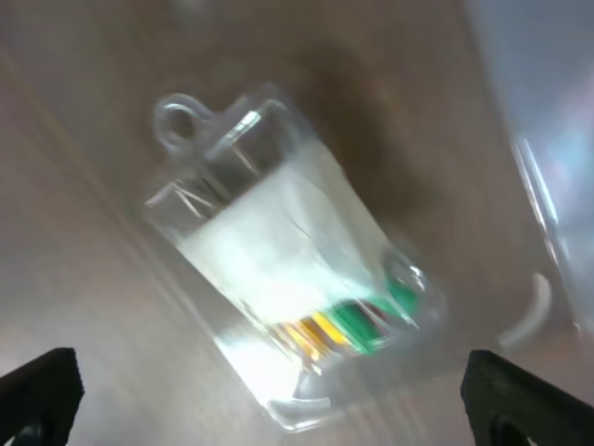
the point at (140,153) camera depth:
16.7 cm
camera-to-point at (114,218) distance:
18.0 cm
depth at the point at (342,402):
22.1 cm
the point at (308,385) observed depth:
21.7 cm
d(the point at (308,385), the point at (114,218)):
13.3 cm
